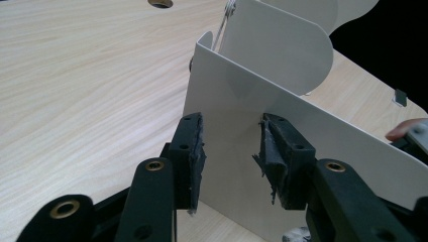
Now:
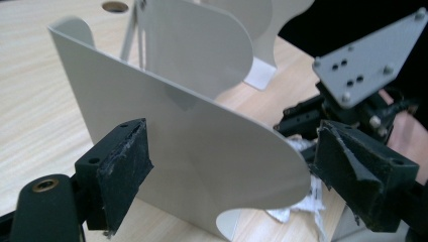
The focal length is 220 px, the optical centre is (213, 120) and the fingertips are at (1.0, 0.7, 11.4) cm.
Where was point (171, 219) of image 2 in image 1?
[230, 222]
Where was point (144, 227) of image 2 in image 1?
[207, 227]
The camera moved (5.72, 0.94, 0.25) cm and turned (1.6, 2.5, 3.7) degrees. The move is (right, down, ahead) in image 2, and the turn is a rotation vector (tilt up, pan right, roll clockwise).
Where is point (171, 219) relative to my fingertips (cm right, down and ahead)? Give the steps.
In image 1: (230, 222)
Lens distortion: small
With the camera's turn undone = (230, 222) rotated by (-1.6, -2.5, -3.7) degrees = (227, 228)
Disparity in x = 227 - 171 = 56 px
Pixels from centre = 227 - 213 = 14 px
Depth = (focal length × move right - pixels from centre × move ahead) / disparity = (220 × 5.72 - 14 × 0.25) / 56 = (1258.4 - 3.5) / 56 = 1254.9 / 56 = 22.4 cm
Right of the camera = (x - centre x) × depth / focal length = (171 - 213) × 22.4 / 220 = -4.3 cm
Down from the camera = (y - centre y) × depth / focal length = (219 - 120) × 22.4 / 220 = 10.1 cm
Offset = (right, down, depth) - fingertips = (-4.3, 10.1, 22.4) - (1.0, 0.7, 11.4) = (-5.3, 9.4, 11.0) cm
If I closed now, would that point be between the fingertips? no
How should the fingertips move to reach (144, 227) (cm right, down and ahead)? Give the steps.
In image 1: (207, 227)
Lens distortion: small
With the camera's turn undone = (207, 227) rotated by (-1.6, -2.5, -3.7) degrees = (204, 235)
Disparity in x = 204 - 144 = 60 px
Pixels from centre = 204 - 213 = -9 px
Depth = (focal length × move right - pixels from centre × move ahead) / disparity = (220 × 5.72 - (-9) × 0.25) / 60 = (1258.4 - (-2.25)) / 60 = 1260.65 / 60 = 21.0 cm
Right of the camera = (x - centre x) × depth / focal length = (144 - 213) × 21.0 / 220 = -6.6 cm
Down from the camera = (y - centre y) × depth / focal length = (227 - 120) × 21.0 / 220 = 10.2 cm
Offset = (right, down, depth) - fingertips = (-6.6, 10.2, 21.0) - (1.0, 0.7, 11.4) = (-7.6, 9.5, 9.6) cm
If I closed now, would that point be between the fingertips? no
